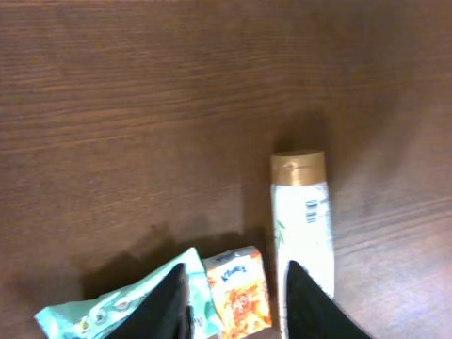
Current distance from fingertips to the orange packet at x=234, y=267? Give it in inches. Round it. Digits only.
7
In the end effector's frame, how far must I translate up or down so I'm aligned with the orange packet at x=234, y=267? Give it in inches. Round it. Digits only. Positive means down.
5
